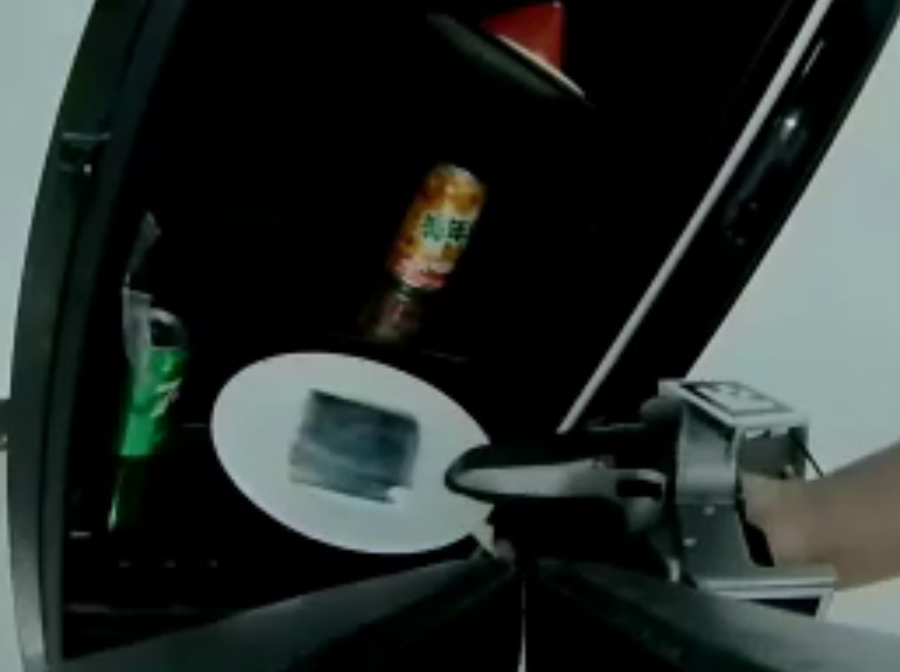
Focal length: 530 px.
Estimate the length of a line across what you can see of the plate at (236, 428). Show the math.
Real size: about 12.2 cm
Edge pixels: (218, 455), (457, 455)
Size in the image = 457 - 218 = 239 px
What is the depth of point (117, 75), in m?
0.17
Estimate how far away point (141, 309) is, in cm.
26.0
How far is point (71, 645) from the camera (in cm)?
31.8
